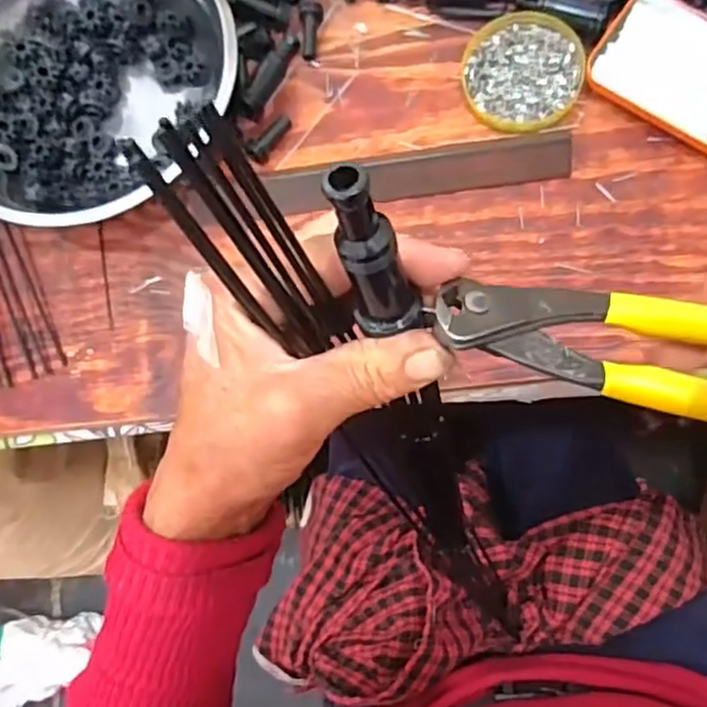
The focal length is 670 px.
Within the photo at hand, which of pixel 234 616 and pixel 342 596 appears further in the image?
pixel 342 596

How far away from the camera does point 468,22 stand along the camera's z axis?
1.718 ft

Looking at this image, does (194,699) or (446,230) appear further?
(446,230)

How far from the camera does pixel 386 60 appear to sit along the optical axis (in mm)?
527

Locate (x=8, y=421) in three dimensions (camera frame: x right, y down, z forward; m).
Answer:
(-0.249, 0.054, 0.519)

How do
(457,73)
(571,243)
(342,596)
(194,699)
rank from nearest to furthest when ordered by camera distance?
1. (194,699)
2. (571,243)
3. (457,73)
4. (342,596)

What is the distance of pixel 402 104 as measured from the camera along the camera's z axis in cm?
51.5

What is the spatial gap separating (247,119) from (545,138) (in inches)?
8.58

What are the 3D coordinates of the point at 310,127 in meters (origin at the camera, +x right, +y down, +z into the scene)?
(-0.028, -0.161, 0.525)

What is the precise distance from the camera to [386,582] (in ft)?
1.868

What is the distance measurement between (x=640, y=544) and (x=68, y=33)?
59.8 centimetres

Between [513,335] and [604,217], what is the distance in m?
0.273

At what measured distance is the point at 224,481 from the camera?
243mm

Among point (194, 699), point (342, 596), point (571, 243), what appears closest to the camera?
point (194, 699)

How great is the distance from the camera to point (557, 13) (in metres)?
0.490

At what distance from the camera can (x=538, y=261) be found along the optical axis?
0.458 meters

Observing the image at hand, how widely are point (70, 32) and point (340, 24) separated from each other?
0.201 m

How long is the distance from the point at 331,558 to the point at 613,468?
0.283 metres

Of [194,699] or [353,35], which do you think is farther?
[353,35]

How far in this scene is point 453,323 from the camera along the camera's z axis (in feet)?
0.741

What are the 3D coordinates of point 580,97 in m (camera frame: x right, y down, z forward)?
(0.162, -0.176, 0.481)

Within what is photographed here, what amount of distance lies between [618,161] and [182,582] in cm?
39.3

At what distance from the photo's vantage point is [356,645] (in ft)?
1.823
